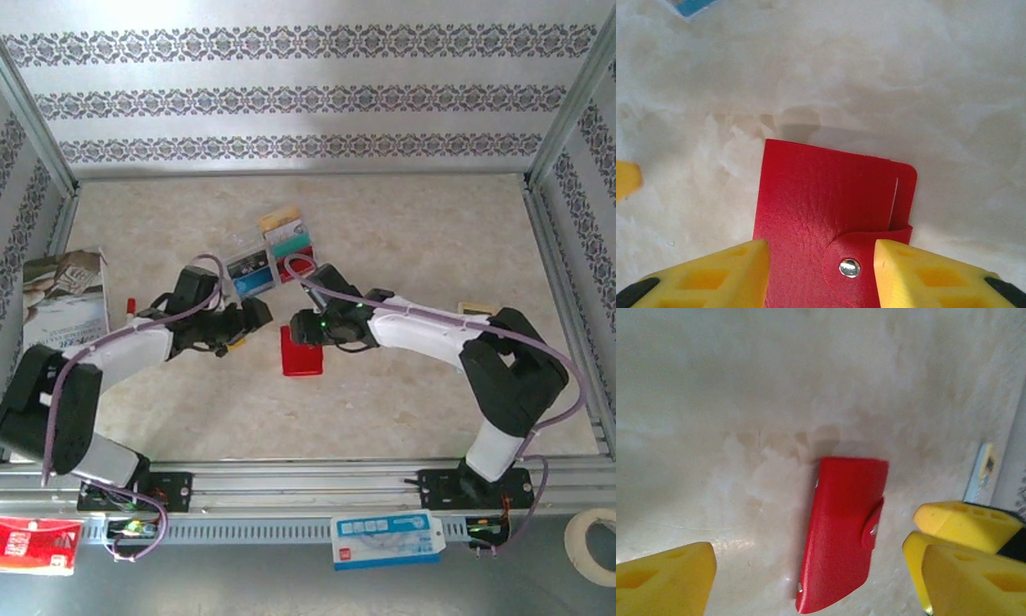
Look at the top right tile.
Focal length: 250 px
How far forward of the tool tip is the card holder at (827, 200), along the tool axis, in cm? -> Close to 3.5 centimeters.
